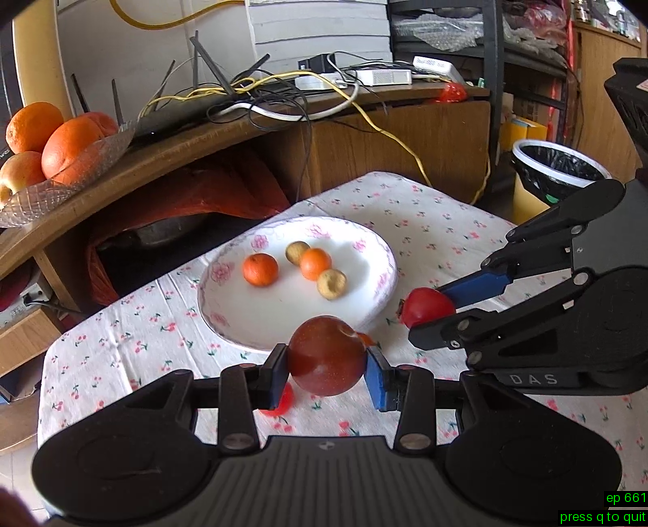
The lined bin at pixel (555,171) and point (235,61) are 0.724 m apart.
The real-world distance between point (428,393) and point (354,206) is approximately 0.339 m.
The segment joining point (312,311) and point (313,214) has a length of 0.164 m.
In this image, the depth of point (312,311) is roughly 0.263 m.
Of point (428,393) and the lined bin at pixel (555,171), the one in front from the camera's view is point (428,393).
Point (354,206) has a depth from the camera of 0.393 m.
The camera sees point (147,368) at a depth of 0.230 m.
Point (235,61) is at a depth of 0.540 m.
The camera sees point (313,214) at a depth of 0.383 m.
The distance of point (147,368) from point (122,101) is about 0.589 m.
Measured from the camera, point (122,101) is 0.451 m away.
